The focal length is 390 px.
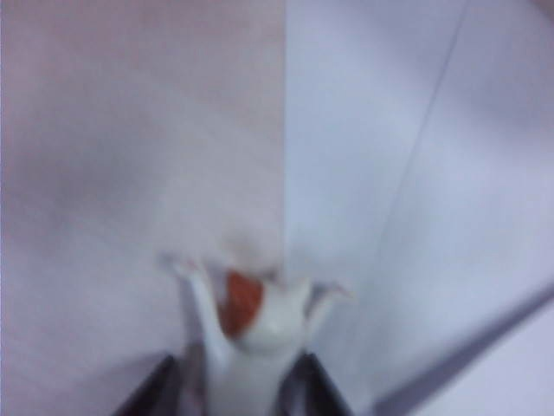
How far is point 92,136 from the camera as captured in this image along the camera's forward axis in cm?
10.0

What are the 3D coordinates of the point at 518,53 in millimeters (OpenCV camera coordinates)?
(60, -39, 100)

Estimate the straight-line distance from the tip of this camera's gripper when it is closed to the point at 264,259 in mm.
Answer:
25

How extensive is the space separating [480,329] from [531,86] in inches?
2.55

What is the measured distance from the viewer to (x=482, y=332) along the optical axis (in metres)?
0.106

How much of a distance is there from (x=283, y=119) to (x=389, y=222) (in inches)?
1.51

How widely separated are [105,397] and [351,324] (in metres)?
0.068

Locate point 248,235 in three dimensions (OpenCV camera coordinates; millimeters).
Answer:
(-9, 7, 102)

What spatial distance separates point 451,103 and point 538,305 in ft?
0.192

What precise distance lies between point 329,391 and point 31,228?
83mm

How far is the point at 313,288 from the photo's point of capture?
0.341ft

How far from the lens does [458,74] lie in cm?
10.1

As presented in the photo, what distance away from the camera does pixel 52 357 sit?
104mm

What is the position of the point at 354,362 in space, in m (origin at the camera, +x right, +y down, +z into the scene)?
(0.019, 0.042, 0.105)

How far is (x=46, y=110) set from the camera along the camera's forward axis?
0.099m

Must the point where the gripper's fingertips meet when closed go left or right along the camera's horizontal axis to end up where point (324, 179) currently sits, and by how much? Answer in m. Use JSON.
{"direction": "right", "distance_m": 0.020}

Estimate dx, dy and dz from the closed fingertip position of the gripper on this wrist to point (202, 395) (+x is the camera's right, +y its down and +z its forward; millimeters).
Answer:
(-12, 13, 9)

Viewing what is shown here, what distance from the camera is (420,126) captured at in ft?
0.332

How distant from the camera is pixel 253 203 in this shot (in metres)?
0.102

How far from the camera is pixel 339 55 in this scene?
10.0cm

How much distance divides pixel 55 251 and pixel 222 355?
0.169ft
